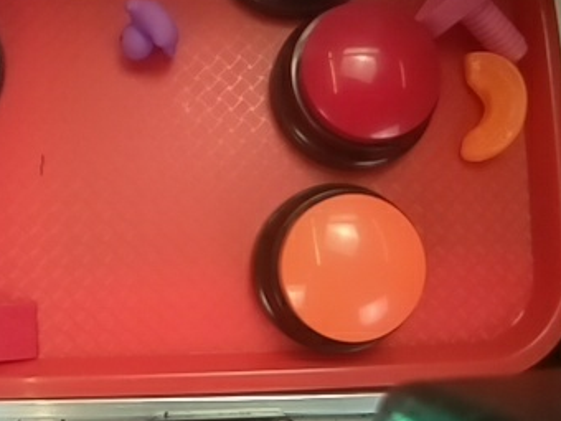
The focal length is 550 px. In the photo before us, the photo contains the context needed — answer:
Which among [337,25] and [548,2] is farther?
[548,2]

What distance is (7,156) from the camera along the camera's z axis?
269mm

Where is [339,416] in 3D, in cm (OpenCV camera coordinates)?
(3.2, 10.6, 28.2)

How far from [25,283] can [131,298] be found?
5.5 cm

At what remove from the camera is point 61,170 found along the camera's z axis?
274 millimetres

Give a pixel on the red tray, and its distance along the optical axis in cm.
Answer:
(170, 349), 27.2 cm

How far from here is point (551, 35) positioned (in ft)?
1.090

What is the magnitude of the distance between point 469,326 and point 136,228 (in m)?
0.186

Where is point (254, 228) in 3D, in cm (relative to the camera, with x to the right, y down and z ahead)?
(-1.3, 0.9, 29.1)

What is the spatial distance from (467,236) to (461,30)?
0.116 metres

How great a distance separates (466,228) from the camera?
316mm

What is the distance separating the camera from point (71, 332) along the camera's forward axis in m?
0.262

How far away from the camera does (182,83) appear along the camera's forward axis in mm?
295

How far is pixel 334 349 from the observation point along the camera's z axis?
0.276 m

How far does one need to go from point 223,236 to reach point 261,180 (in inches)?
1.42

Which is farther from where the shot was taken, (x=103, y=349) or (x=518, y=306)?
(x=518, y=306)

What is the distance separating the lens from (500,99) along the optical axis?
1.051 ft
